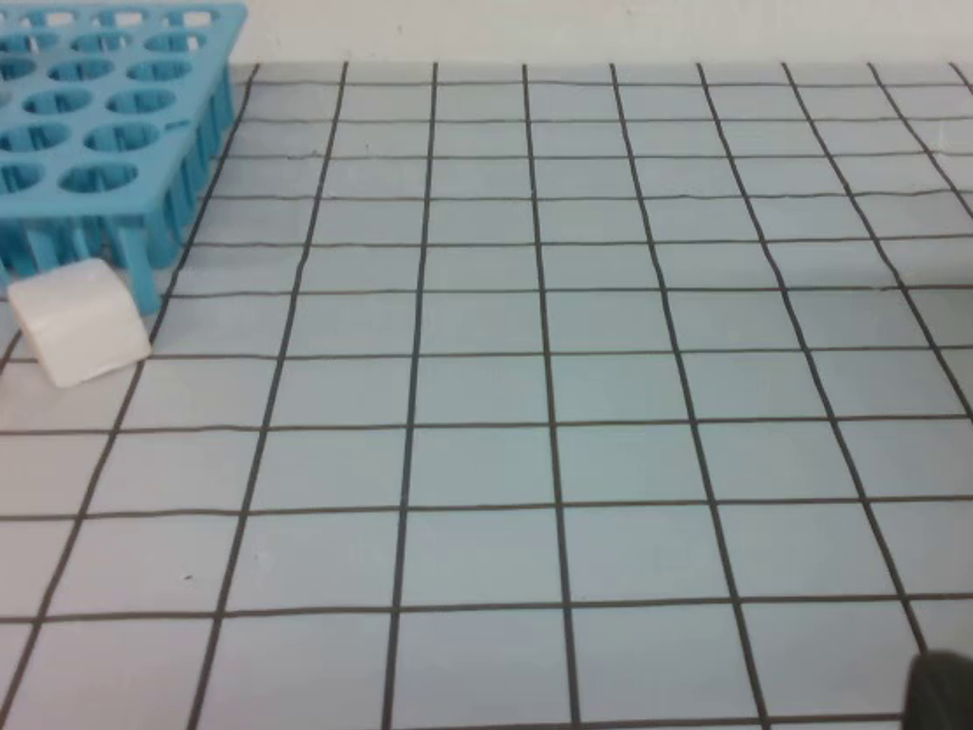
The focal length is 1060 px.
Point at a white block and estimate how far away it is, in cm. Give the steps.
Location: (79, 320)
Endpoints: (58, 266), (101, 374)
Size in pixels = sqrt((101 - 58)^2 + (374 - 266)^2) = 116 px
Actual size ≈ 4.0 cm
Distance = focal length * actual size / size in pixels = 1060 * 4.0 / 116 = 36.6 cm
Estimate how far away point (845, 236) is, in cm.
47.0
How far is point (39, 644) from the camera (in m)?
0.291
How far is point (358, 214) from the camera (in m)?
0.466
